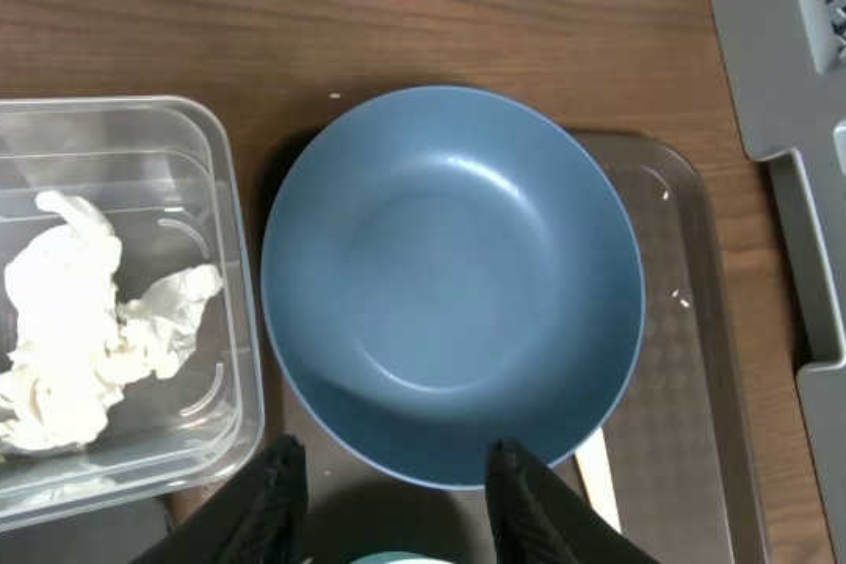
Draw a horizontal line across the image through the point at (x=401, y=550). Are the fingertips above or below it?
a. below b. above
b.
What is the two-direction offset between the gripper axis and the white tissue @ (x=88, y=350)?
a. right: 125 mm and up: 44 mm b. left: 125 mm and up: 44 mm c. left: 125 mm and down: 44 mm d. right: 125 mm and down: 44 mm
c.
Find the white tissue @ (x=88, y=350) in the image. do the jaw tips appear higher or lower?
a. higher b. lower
b.
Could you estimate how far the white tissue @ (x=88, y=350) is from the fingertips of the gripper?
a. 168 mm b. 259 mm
a.
